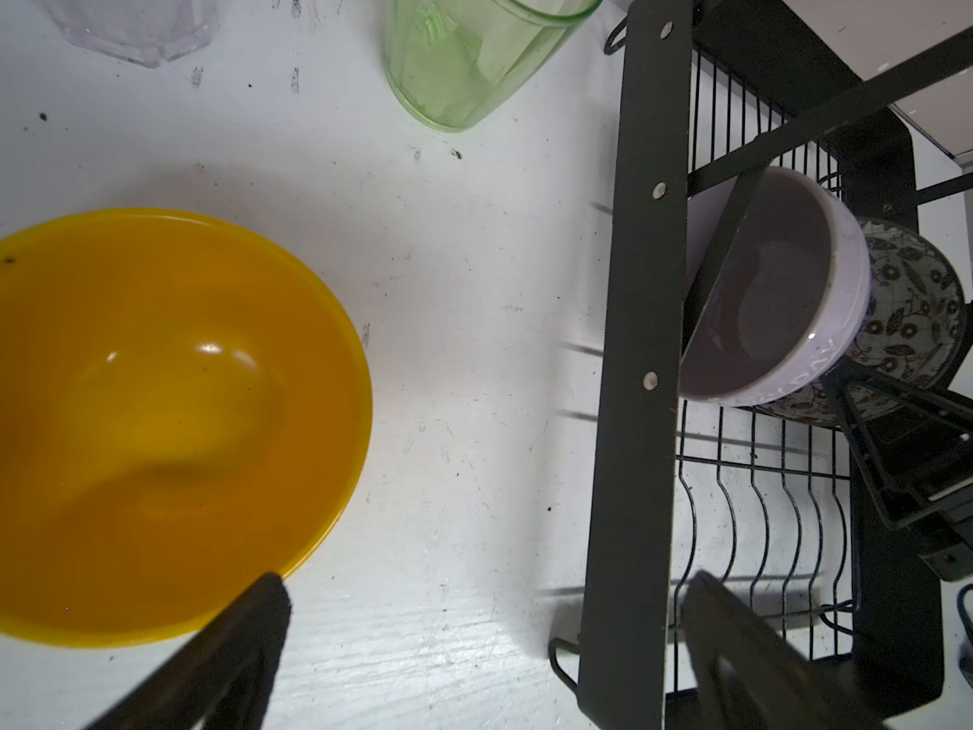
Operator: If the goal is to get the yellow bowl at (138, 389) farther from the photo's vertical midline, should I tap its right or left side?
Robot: right
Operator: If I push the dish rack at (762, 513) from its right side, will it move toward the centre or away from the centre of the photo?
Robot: toward the centre
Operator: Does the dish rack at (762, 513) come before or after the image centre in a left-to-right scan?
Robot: after
